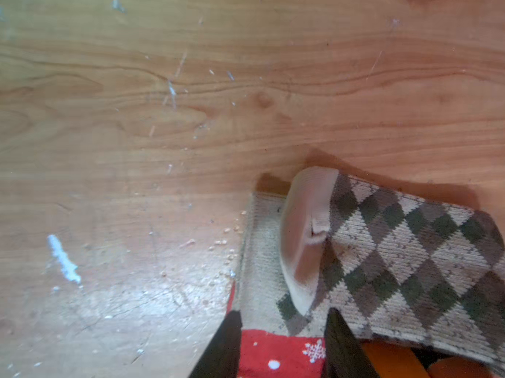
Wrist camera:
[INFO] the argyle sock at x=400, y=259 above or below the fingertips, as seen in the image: Above.
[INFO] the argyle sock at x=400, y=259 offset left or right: 0.065 m to the right.
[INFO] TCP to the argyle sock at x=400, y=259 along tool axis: 0.046 m.
